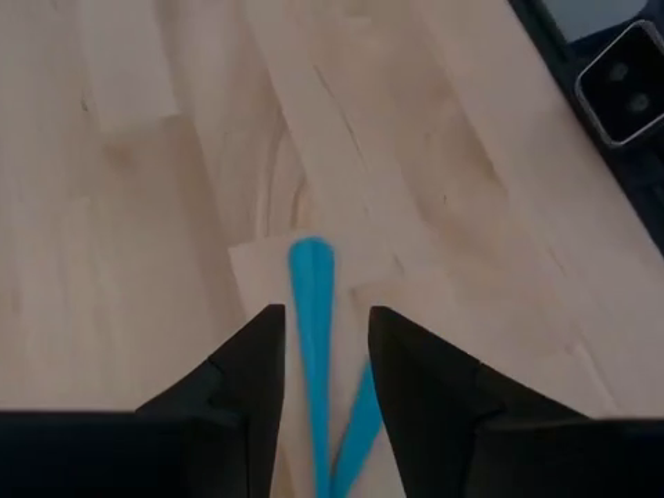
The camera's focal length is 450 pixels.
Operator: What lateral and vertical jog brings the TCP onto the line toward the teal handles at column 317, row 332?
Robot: Left: 0.001 metres, down: 0.039 metres
